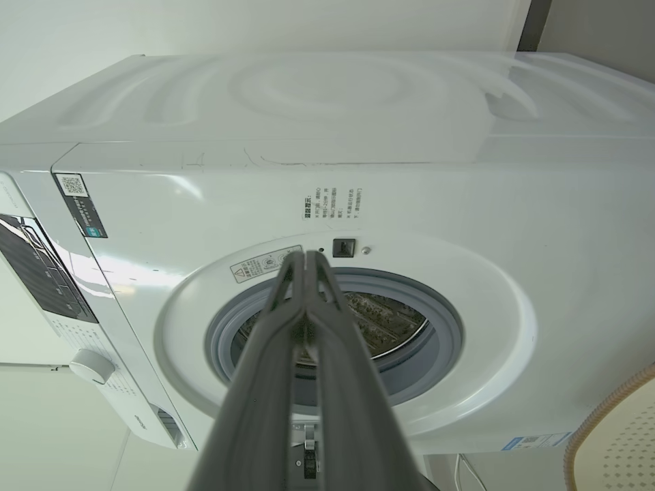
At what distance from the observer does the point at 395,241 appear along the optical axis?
33.9cm

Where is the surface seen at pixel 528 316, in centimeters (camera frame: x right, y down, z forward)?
(23.4, 8.2, 40.8)

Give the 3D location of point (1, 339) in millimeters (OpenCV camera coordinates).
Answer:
(-1370, 401, 1278)

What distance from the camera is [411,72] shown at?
1.779 ft

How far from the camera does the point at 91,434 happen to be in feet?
3.962

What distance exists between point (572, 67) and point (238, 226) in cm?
67.8

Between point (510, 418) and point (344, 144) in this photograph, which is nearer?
point (344, 144)

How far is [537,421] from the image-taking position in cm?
59.1

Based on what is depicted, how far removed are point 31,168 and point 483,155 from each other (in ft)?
1.215

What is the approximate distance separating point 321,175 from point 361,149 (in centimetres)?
4.6

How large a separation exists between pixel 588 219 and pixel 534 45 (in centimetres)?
66.5

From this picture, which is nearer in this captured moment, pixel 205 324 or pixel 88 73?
pixel 205 324

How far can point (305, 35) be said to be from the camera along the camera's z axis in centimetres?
72.4

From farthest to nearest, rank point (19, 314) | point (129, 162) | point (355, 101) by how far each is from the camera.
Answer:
point (19, 314)
point (355, 101)
point (129, 162)

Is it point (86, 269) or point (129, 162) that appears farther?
point (86, 269)

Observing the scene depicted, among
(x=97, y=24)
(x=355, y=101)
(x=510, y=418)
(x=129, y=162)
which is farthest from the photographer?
(x=97, y=24)

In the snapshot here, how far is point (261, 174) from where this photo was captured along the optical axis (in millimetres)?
265

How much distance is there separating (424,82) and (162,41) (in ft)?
1.909

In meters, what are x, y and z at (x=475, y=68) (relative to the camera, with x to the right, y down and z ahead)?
(0.253, -0.303, 0.585)

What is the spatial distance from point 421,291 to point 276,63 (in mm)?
470

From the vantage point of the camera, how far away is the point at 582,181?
0.289 m

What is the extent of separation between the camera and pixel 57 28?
25.73 inches

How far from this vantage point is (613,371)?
0.498 meters
